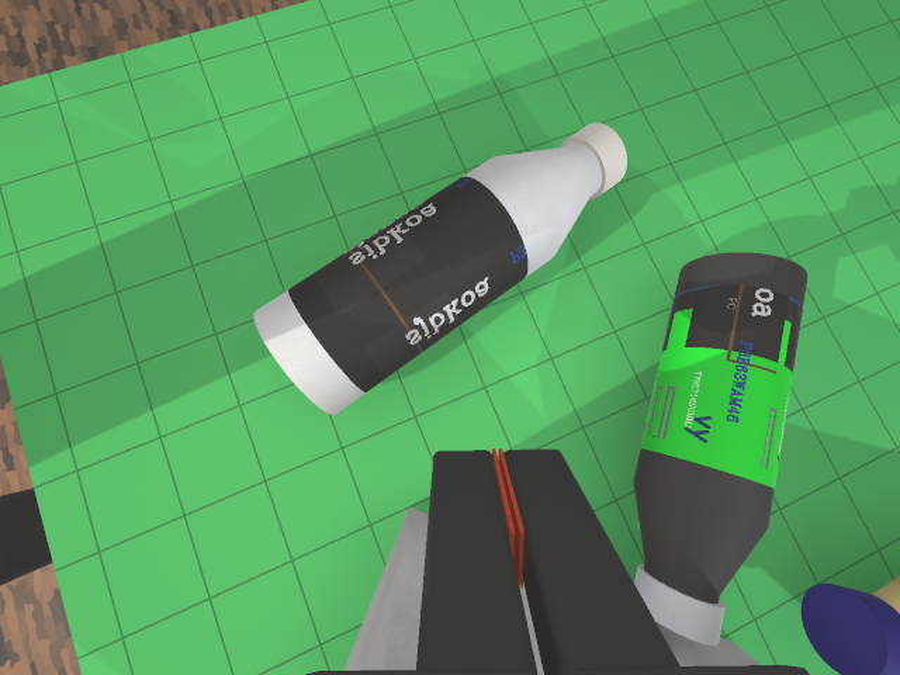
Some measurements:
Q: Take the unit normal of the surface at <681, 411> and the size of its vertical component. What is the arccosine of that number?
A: ~62 deg
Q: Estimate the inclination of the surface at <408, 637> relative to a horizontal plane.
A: ~90 deg
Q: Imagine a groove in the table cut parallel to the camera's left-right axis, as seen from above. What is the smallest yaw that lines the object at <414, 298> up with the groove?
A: ~37 deg
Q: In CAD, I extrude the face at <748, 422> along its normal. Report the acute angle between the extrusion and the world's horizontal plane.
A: ~82 deg
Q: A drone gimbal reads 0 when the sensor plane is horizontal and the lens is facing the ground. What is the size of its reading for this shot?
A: ~10 deg
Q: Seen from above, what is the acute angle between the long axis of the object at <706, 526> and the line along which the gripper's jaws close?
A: ~71 deg
